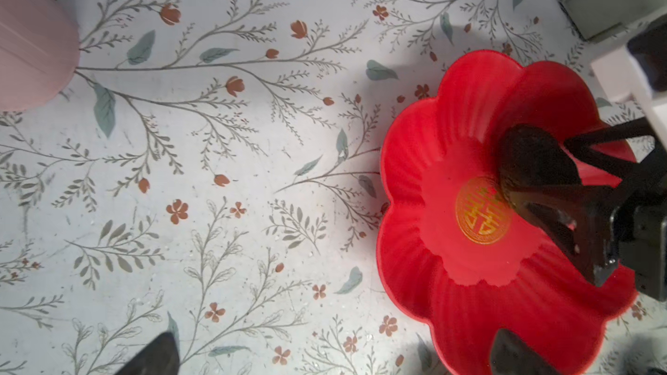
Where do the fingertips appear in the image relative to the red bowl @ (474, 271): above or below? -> The fingertips appear below the red bowl @ (474, 271) in the image.
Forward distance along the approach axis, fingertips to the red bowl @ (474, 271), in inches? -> About 6.3 in.
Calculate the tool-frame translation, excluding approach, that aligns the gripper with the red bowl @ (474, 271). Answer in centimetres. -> Shift 13.5 cm right and 12.5 cm down.
